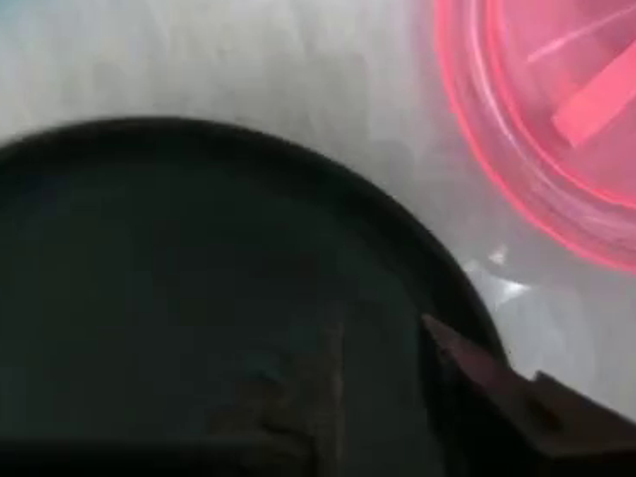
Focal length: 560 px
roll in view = No.
